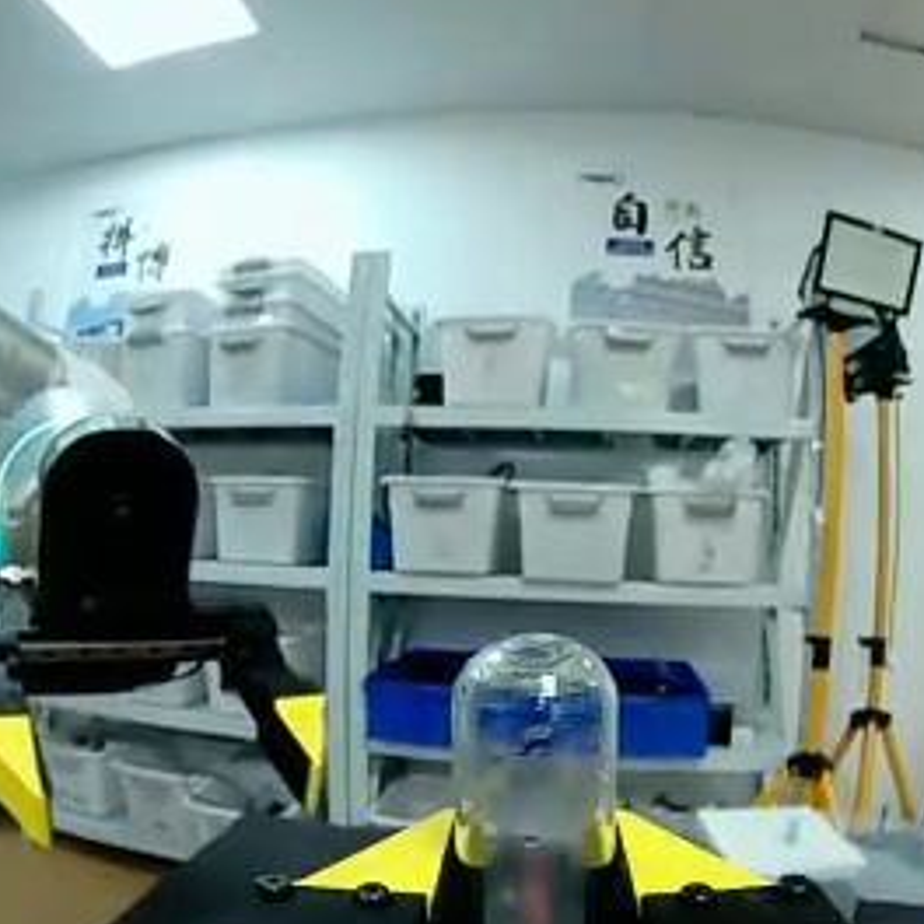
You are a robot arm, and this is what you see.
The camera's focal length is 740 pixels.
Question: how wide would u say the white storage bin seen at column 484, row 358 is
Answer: 28.1 centimeters.

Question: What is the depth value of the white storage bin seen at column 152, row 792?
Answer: 182.9 centimeters.

